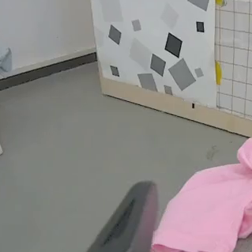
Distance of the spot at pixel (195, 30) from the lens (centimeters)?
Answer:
about 122.5cm
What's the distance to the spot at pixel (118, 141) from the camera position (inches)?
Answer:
about 53.2in
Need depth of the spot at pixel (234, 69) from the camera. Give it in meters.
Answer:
about 1.173m
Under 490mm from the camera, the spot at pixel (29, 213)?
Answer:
no
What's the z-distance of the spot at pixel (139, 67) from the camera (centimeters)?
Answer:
about 146.8cm
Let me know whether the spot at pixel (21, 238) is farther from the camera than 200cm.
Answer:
no
